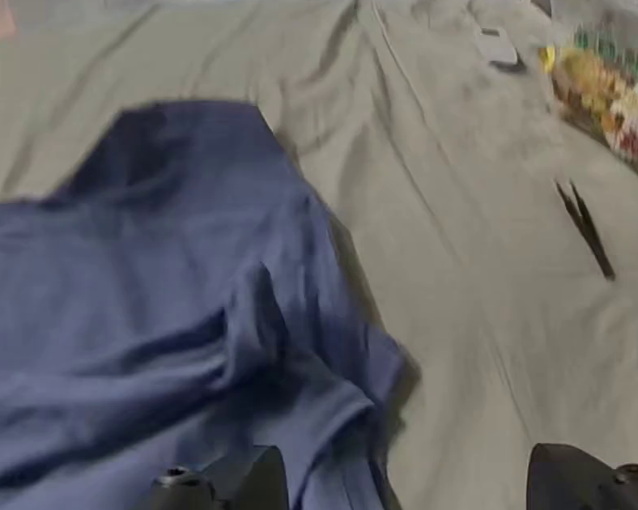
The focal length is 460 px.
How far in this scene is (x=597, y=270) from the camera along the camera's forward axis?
0.30 m

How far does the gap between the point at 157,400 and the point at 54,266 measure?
0.16 m

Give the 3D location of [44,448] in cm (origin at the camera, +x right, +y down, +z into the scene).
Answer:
(-16.7, 11.1, 23.1)

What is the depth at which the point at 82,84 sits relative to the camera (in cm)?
56.0

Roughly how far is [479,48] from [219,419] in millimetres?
580

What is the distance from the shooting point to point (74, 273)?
323 millimetres

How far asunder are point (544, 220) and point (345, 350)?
0.20 m

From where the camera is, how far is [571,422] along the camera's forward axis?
0.23 metres

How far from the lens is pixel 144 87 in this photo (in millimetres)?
535

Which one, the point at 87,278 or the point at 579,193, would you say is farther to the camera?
the point at 579,193

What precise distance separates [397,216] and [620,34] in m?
0.26

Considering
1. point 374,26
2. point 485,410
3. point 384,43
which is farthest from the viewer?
point 374,26

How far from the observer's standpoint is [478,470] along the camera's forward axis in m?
0.21

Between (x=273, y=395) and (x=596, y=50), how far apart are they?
1.332 feet

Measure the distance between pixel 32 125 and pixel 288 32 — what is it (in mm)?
382

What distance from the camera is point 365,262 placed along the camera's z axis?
1.049 ft

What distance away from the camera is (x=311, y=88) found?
0.51m

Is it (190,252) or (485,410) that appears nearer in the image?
(485,410)

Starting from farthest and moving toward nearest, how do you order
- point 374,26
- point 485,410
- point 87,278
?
point 374,26 > point 87,278 > point 485,410

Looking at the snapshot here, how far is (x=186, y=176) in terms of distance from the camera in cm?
37.8

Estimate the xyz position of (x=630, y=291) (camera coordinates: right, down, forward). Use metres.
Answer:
(0.229, 0.028, 0.287)

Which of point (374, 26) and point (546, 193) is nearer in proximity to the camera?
point (546, 193)

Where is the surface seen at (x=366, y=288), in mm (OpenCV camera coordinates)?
(31, 22, 303)
